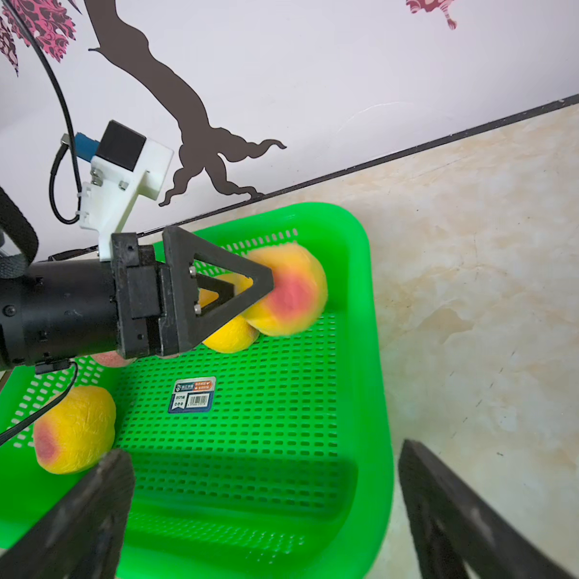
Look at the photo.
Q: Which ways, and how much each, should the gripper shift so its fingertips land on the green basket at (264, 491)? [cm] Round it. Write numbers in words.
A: zero centimetres to the left / eighteen centimetres down / eleven centimetres forward
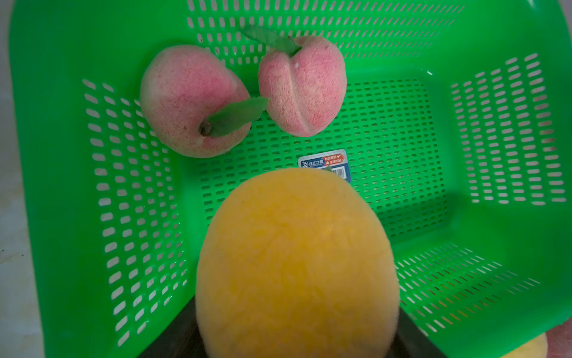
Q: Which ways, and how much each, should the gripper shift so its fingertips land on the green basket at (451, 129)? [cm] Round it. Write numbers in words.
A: twenty centimetres to the right / two centimetres up / eighteen centimetres forward
